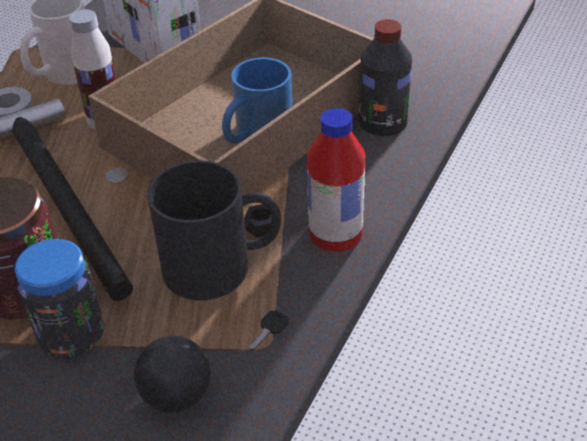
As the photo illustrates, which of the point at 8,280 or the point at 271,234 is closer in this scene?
the point at 8,280

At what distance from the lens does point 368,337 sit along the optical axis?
1976 millimetres

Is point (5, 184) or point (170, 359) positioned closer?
point (170, 359)

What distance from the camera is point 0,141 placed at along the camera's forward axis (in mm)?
1060

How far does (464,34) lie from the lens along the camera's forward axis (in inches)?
47.78

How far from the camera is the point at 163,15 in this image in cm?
108.6

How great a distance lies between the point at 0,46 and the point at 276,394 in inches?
97.12

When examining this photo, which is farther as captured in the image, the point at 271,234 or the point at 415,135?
the point at 415,135

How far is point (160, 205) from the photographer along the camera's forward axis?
0.858 meters

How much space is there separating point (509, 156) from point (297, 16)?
4.697ft

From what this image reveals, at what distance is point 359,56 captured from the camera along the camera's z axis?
43.09 inches

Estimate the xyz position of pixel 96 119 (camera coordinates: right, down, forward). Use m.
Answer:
(-0.229, -0.117, 1.013)

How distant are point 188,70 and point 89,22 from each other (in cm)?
15.7

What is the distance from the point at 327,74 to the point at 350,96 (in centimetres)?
10.5

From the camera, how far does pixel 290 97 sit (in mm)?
1006

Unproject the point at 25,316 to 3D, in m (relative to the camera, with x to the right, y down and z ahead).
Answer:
(-0.260, 0.093, 0.843)

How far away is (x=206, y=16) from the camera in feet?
4.159
